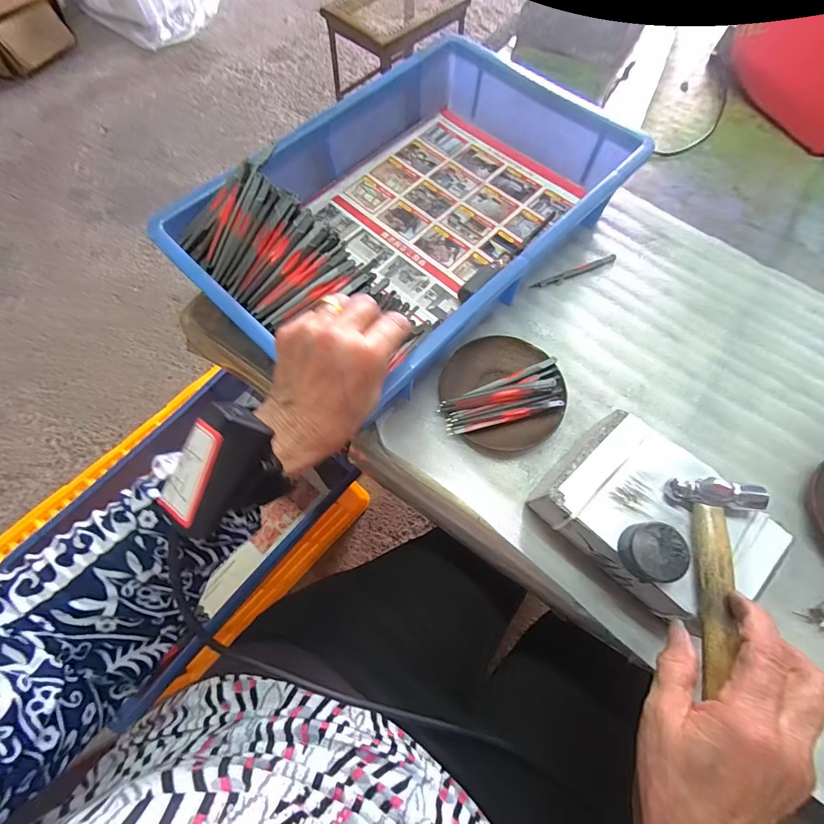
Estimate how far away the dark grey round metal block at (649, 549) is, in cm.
26.8
